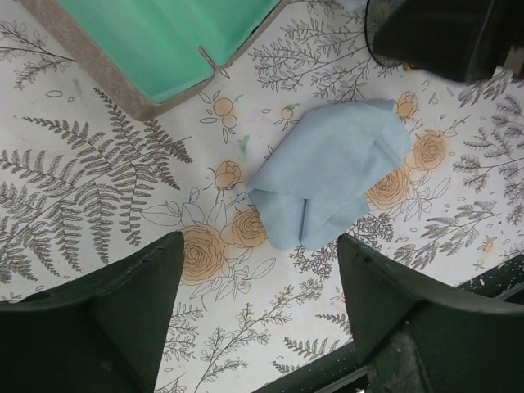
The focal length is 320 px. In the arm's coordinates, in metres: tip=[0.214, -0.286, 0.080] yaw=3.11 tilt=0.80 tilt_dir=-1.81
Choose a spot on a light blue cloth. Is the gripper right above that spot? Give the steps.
Light blue cloth: pixel (306, 192)
Spot straight below the gripper: (238, 219)
Error right in the picture ≈ 0.046 m
Error up in the picture ≈ 0.018 m
Picture right, in the arm's axes = (cos(yaw), sin(yaw)) = (cos(3.11), sin(3.11)) = (-1.000, 0.032)
Picture up, in the arm's axes = (-sin(yaw), cos(yaw)) = (-0.032, -1.000)
Move = error right · picture right + error up · picture up = 0.046 · (-1.000, 0.032) + 0.018 · (-0.032, -1.000) = (-0.047, -0.017) m
Goal = tip + move = (0.214, -0.286) + (-0.047, -0.017) = (0.167, -0.303) m
Distance to move = √((-0.047)² + (-0.017)²) = 0.050 m
Lined up (within 0.02 m)? 0.050 ≥ 0.02, so no
